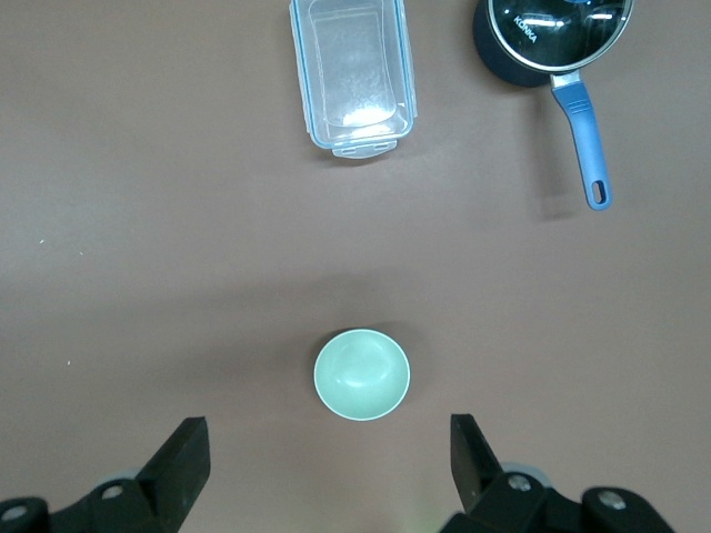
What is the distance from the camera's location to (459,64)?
58.4cm

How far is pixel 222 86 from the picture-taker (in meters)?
0.588

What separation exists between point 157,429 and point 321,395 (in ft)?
0.903

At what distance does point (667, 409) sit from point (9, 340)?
1.010 meters

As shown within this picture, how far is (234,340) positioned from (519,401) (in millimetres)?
442

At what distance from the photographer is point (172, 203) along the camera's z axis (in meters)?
0.613

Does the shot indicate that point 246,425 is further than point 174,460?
Yes

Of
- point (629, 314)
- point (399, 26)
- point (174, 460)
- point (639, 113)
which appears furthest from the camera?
point (629, 314)

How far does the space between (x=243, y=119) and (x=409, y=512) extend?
0.653 m

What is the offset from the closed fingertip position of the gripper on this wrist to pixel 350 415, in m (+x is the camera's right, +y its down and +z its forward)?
(0.000, 0.153, 0.454)

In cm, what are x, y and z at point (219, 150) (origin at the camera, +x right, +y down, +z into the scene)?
(-19.5, -16.6, 60.2)

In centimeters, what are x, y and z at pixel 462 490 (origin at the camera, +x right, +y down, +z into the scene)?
(3.2, 6.9, 13.3)

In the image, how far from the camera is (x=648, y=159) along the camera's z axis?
23.65 inches

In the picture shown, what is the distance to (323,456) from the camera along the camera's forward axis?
67.2 centimetres

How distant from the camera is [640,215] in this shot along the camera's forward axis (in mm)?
613

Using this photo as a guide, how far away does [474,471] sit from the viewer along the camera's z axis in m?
0.117

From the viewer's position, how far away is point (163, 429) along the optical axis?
666 mm

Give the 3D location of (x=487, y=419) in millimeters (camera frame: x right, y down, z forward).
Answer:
(199, 233, 660)

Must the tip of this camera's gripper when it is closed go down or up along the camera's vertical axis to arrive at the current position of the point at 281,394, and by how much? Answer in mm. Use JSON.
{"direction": "down", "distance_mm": 134}

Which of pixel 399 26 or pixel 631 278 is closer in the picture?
pixel 399 26

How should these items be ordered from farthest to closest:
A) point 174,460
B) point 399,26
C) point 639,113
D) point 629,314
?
point 629,314
point 639,113
point 399,26
point 174,460

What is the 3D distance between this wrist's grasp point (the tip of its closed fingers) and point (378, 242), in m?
0.469

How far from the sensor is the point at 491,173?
605mm

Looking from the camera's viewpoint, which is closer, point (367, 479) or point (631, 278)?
point (631, 278)

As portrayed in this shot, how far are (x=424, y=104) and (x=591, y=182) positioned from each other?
0.783ft

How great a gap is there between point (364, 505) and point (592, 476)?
1.193ft

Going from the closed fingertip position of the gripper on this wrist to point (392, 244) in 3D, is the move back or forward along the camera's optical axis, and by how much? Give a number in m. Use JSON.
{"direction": "forward", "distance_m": 0.457}
